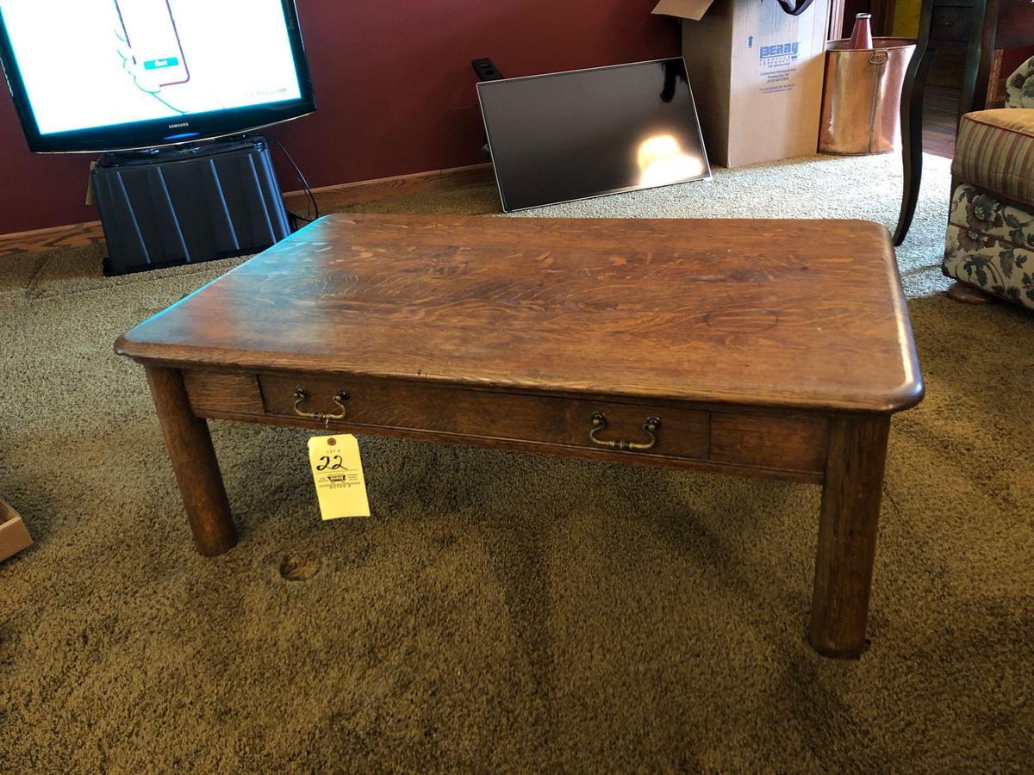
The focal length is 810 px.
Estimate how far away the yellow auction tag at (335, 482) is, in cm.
113.4
